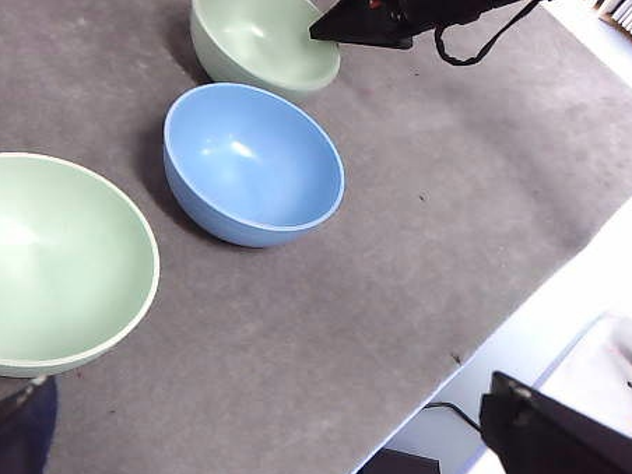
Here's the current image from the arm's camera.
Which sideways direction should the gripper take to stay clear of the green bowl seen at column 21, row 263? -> right
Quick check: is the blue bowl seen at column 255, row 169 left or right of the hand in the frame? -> left
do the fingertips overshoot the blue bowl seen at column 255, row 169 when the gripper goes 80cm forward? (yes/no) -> yes
